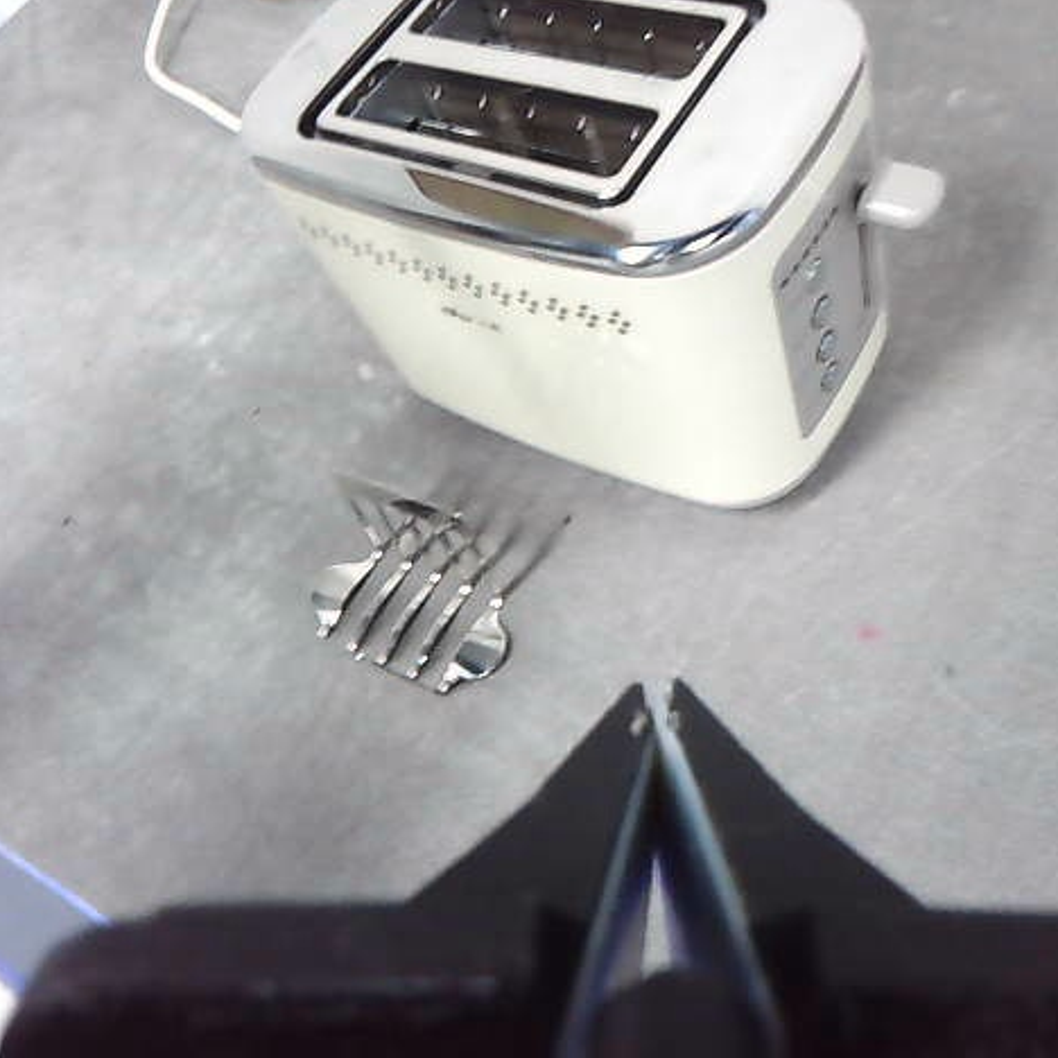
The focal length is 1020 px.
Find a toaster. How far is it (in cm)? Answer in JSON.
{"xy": [597, 290], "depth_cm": 35.2}
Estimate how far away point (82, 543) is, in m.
0.569
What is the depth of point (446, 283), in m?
0.403
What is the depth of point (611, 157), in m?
0.369
